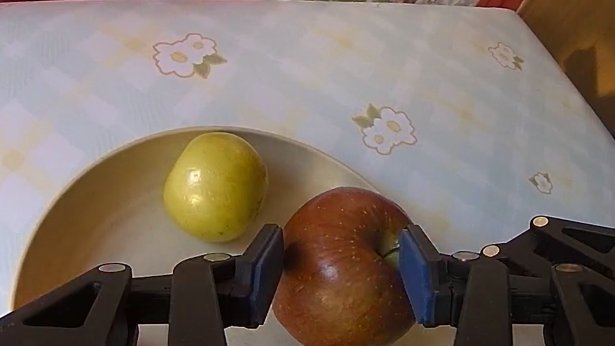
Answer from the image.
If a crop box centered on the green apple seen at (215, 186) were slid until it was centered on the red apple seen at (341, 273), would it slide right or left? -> right
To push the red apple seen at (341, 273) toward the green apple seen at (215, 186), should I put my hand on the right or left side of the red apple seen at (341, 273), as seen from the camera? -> right
